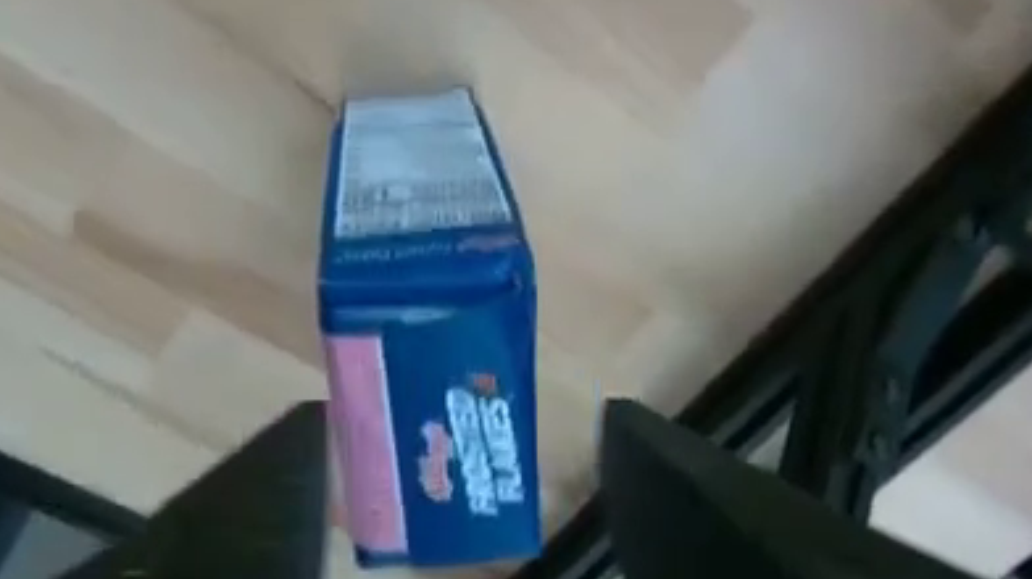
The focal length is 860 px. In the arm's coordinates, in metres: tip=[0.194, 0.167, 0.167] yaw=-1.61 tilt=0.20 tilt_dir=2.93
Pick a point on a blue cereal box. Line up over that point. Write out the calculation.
Blue cereal box: at (425, 275)
Going straight down, the gripper lands at: (475, 227)
Error right in the image ~ -0.010 m
Error up in the image ~ -0.005 m
Image right, in the arm's axes = (cos(yaw), sin(yaw)) = (cos(-1.61), sin(-1.61)) = (-0.039, -0.999)
Image up, in the arm's axes = (-sin(yaw), cos(yaw)) = (0.999, -0.039)
Move = error right * image right + error up * image up = -0.010 * (-0.039, -0.999) + (-0.005) * (0.999, -0.039) = (-0.005, 0.010) m
Goal = tip + move = (0.194, 0.167) + (-0.005, 0.010) = (0.189, 0.177) m
Length of the move = sqrt((-0.005)**2 + 0.010**2) = 0.011 m
Lined up before moving (within 0.02 m)? 0.011 < 0.02, so yes
